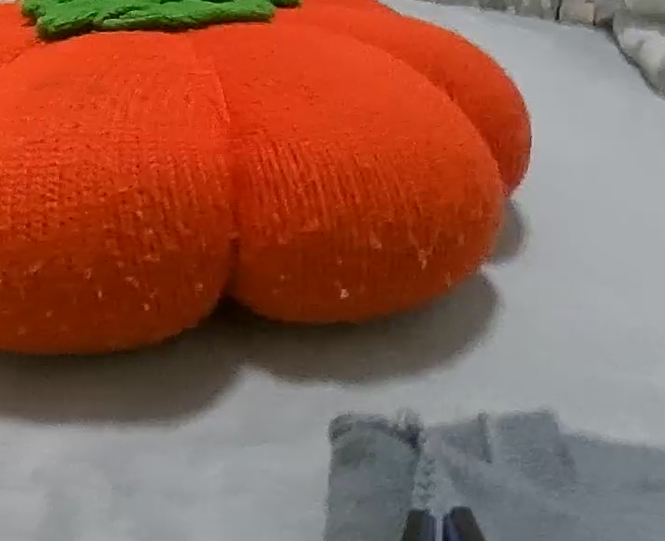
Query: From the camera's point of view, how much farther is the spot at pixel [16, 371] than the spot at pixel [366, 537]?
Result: approximately 77 mm
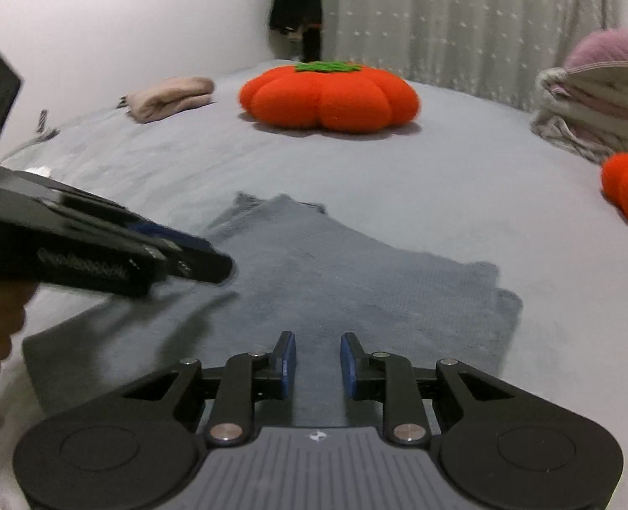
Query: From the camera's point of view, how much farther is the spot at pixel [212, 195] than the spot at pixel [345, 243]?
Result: approximately 97 mm
